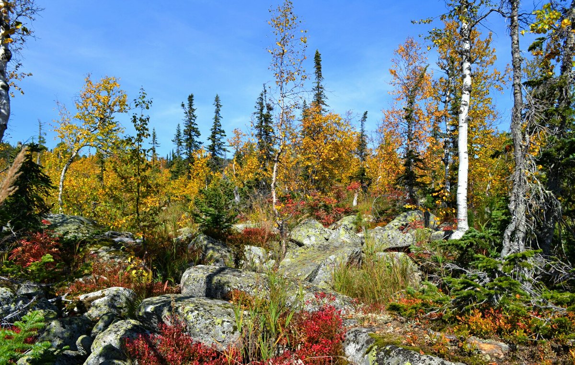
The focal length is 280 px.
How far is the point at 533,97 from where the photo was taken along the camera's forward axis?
4.51 metres

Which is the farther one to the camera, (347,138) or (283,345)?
(347,138)

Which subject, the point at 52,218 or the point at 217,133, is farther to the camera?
the point at 217,133

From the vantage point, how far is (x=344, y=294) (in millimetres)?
4789

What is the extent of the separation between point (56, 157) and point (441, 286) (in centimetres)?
1603

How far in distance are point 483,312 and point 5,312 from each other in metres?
5.72

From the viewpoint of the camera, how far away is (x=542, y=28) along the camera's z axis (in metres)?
3.62

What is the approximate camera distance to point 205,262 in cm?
661

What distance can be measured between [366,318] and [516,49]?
4.65 metres

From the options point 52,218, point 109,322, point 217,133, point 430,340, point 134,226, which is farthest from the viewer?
point 217,133

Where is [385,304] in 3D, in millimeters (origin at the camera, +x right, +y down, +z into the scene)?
(1516, 1878, 4348)

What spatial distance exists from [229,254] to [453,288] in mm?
5091

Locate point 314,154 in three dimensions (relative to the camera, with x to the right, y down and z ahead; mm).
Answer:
(1402, -1452, 14883)

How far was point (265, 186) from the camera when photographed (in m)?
20.2

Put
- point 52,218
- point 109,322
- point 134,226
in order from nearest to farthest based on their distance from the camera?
1. point 109,322
2. point 134,226
3. point 52,218

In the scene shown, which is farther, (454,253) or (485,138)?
(485,138)

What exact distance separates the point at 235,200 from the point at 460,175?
12.2 meters

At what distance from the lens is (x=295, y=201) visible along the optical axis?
10883 mm

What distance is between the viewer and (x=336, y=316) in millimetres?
3604

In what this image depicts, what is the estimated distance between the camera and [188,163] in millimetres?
39000

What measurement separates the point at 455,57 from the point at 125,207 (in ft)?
42.2

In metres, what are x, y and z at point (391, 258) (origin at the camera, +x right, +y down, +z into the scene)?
(1.87, 1.37, 5.06)

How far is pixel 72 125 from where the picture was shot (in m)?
12.4
